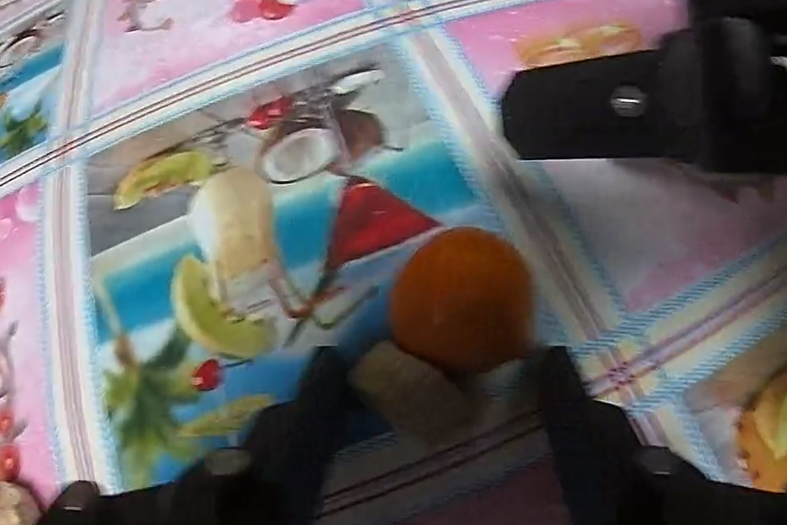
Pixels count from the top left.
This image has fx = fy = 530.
(1) Find the depth of the beige chunk seen at (403, 387). (Unit: millimeters)
Solution: 104 millimetres
(2) From the image, estimate how long the beige chunk seen at (403, 387) really is. (Unit: millimeters)
Solution: 25 millimetres
(3) 10 millimetres of clearance, enough for the orange fruit seen at (460, 297)?
Solution: no
